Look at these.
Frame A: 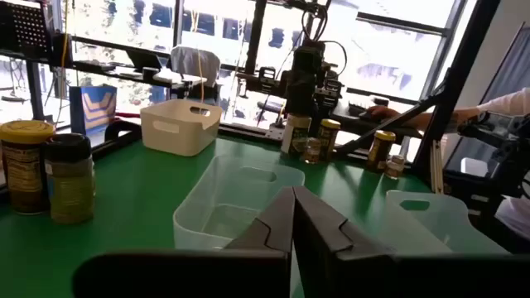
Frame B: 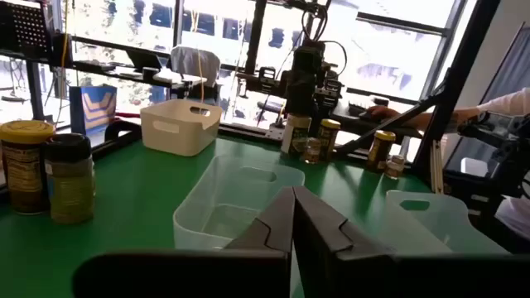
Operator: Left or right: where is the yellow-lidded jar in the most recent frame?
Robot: Left.
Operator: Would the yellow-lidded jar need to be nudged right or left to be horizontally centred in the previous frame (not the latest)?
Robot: Right.
